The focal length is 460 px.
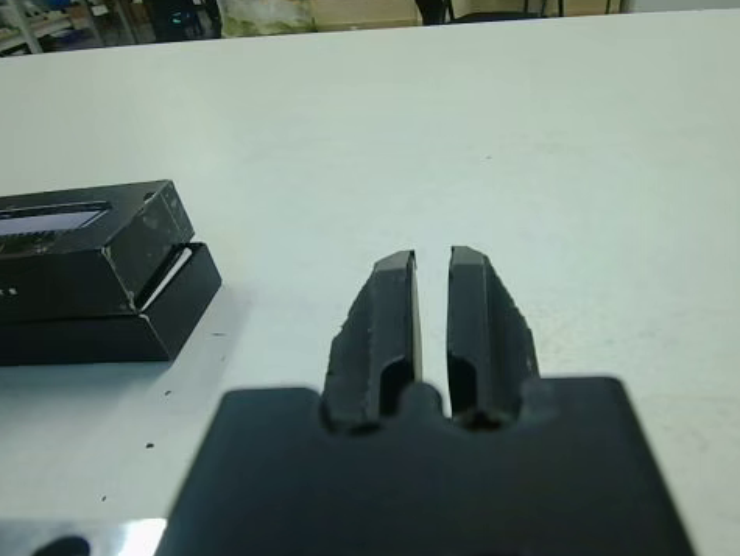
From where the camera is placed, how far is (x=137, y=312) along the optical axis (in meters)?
0.171

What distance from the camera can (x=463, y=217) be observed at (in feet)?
0.761

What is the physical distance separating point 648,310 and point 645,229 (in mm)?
58

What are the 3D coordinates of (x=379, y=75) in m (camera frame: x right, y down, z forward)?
(0.010, -0.198, 0.457)

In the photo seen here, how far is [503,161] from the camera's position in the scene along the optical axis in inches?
10.90

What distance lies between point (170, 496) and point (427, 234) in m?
0.146

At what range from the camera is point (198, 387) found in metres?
0.170

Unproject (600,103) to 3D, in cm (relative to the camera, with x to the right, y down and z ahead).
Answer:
(17.4, -13.2, 33.0)

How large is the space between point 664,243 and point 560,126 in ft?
0.481

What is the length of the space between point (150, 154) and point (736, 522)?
1.263 ft

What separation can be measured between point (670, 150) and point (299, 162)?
23.3 cm

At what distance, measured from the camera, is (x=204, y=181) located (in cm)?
30.8

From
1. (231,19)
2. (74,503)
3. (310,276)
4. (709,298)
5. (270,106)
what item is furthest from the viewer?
(231,19)

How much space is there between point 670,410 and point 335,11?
10.125ft

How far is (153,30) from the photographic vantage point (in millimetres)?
3410

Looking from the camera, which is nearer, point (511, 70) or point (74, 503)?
point (74, 503)

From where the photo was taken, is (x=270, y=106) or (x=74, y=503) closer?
(x=74, y=503)

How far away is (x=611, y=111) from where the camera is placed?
1.038 ft

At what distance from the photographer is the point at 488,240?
213 mm

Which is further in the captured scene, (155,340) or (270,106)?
(270,106)

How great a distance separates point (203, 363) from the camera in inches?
7.05

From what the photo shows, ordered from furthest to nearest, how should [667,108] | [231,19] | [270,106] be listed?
[231,19] → [270,106] → [667,108]

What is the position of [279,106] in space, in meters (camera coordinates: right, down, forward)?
(-0.076, -0.147, 0.411)
